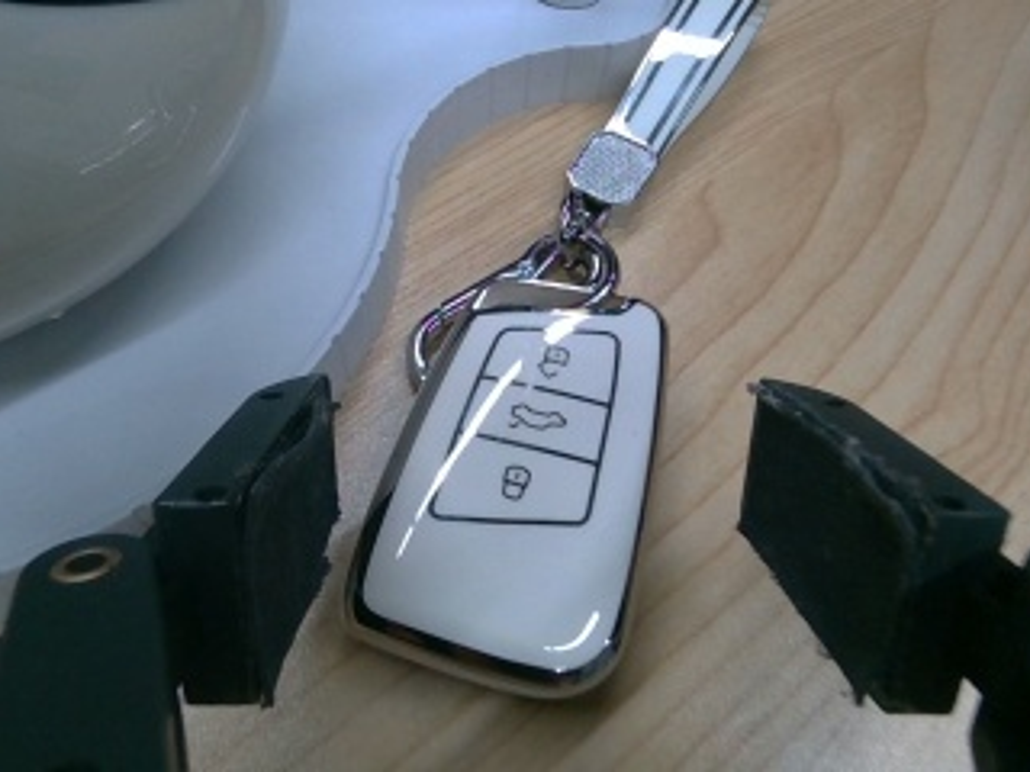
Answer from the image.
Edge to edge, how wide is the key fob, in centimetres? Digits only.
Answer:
3.8
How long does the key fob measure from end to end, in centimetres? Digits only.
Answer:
5.8
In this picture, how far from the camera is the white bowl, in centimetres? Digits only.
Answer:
6.8
